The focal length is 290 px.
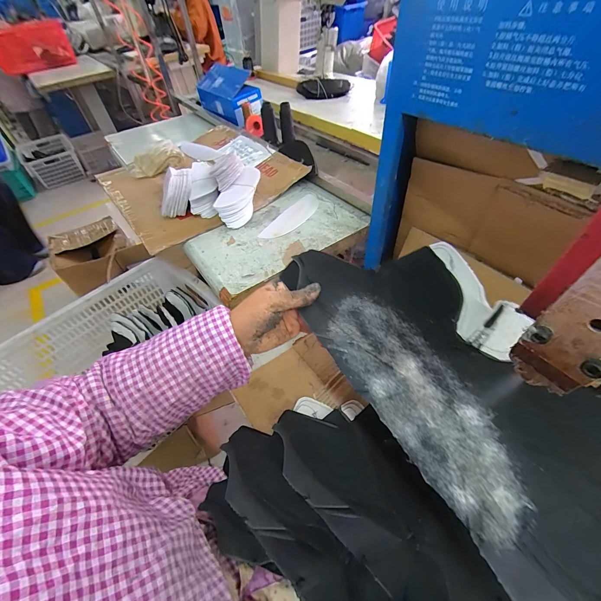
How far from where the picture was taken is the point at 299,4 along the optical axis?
1345 mm

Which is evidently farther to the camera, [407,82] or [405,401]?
[407,82]

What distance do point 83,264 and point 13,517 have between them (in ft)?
4.854

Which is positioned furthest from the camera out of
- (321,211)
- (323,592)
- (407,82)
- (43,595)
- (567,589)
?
(321,211)

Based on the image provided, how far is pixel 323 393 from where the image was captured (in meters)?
0.465

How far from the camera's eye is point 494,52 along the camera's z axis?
0.282 meters

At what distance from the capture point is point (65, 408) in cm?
27.8

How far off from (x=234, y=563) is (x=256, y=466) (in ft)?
0.338

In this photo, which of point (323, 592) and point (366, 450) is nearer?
point (323, 592)

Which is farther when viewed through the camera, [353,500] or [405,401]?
[353,500]

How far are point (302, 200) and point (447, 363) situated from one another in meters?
0.618

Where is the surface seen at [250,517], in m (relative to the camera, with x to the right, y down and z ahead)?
(-0.057, 0.249, 0.330)

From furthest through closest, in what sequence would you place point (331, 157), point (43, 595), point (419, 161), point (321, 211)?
point (331, 157) → point (321, 211) → point (419, 161) → point (43, 595)

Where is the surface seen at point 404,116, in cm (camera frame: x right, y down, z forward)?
(14.4, -25.5, 39.8)

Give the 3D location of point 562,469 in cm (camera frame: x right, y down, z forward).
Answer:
(19.2, 12.4, 21.2)

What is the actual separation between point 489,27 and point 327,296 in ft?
0.998

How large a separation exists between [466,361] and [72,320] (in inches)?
37.68

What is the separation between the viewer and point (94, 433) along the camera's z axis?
295 millimetres

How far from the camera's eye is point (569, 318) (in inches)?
5.22

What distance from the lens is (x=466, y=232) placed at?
0.486 m

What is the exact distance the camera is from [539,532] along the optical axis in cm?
19.7

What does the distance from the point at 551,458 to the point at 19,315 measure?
2.650 m

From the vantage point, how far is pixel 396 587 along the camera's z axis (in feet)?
0.982
